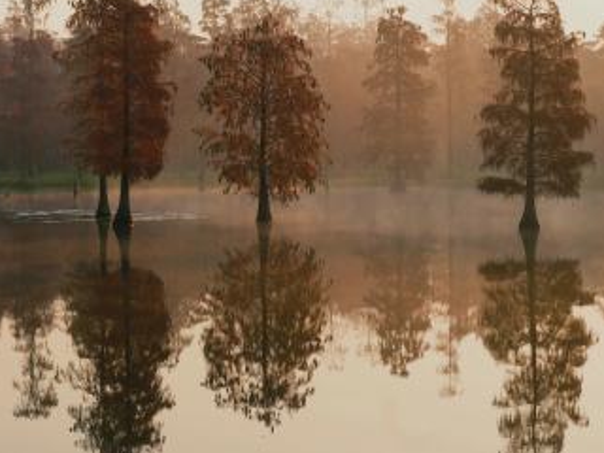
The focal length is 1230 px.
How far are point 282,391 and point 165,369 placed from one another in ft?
8.77

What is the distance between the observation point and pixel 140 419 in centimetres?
1744

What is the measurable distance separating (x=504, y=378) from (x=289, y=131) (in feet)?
132

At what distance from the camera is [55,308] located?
94.9ft

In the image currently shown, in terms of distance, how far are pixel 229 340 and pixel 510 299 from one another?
9258 mm

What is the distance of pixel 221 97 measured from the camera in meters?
60.3

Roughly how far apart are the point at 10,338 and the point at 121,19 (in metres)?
38.9

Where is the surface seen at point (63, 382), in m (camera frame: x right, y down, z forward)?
(-3.91, 2.55, 20.23)

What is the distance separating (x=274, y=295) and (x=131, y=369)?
407 inches

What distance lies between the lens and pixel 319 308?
29.0 meters

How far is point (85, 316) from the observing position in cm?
2741

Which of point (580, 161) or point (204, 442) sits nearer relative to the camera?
point (204, 442)

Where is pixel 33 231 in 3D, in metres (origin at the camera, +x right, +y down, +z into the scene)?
(-12.15, 0.21, 55.62)

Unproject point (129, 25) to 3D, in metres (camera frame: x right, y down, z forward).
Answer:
(-8.61, -10.02, 61.16)

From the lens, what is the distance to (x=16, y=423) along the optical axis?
17404 mm

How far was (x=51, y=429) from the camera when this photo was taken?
1702 cm

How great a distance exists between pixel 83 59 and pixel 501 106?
2101cm

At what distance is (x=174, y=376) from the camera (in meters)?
20.7

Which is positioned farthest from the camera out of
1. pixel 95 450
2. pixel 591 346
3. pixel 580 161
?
pixel 580 161

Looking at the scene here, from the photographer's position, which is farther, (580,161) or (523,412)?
(580,161)

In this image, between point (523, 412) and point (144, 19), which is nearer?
point (523, 412)

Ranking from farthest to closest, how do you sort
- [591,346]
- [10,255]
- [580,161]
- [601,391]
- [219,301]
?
[580,161] → [10,255] → [219,301] → [591,346] → [601,391]

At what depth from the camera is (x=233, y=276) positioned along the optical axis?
35948 mm
